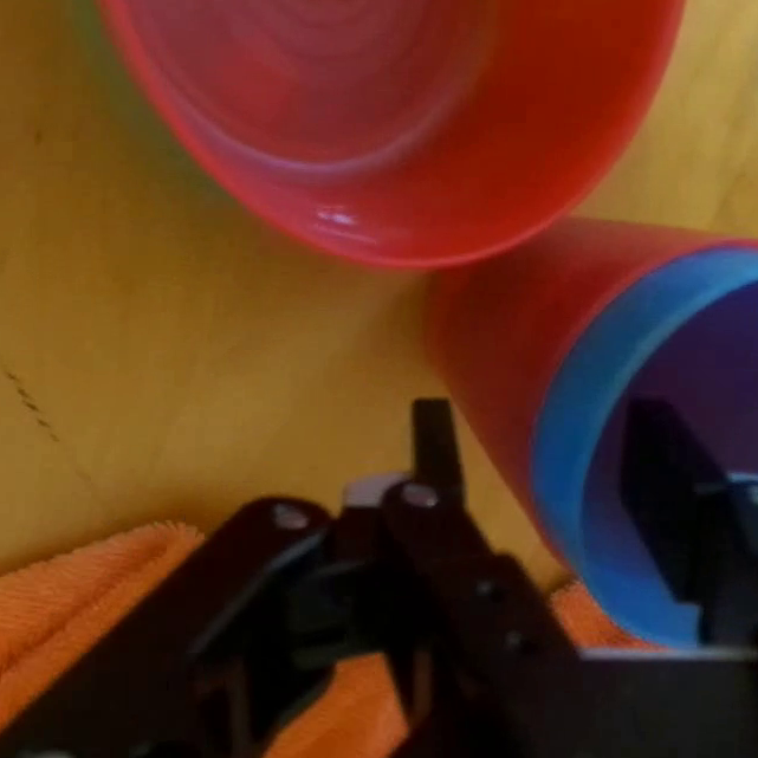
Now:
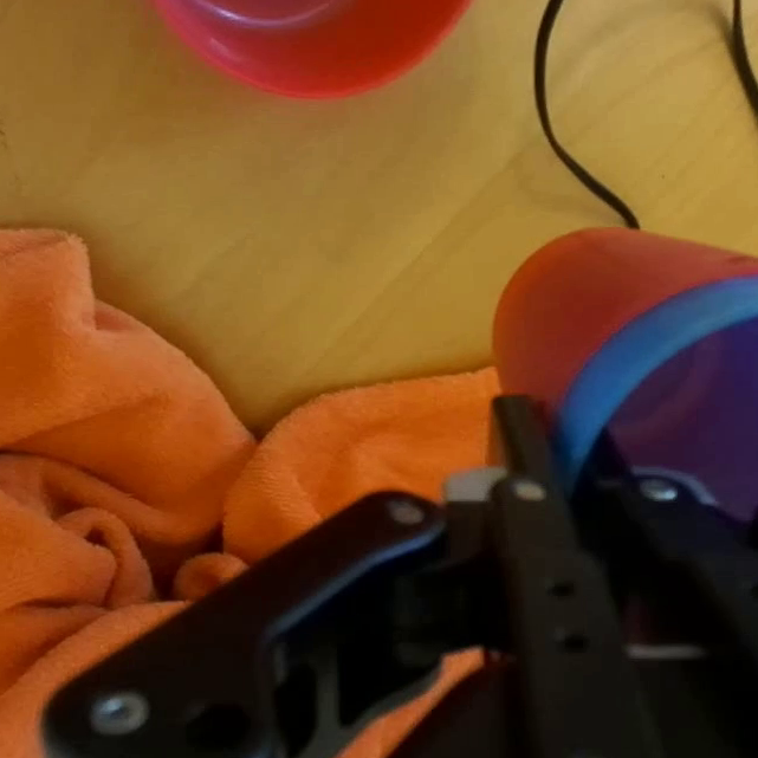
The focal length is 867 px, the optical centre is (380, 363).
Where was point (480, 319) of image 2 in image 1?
hidden
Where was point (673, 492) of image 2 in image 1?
on the gripper
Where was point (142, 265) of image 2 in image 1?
hidden
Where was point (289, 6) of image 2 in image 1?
[392, 119]
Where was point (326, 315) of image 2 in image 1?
hidden
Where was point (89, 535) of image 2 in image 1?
out of view
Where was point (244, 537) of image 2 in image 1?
out of view
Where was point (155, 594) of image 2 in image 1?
out of view
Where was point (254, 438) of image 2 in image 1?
hidden
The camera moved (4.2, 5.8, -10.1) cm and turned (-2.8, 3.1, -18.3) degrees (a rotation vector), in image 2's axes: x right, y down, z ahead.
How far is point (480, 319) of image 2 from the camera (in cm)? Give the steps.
Match in image 1: hidden, so can't triangulate
Estimated depth: about 39.1 cm
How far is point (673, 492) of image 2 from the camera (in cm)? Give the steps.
Match in image 1: it moves with the camera, so can't triangulate
Estimated depth: about 12.7 cm
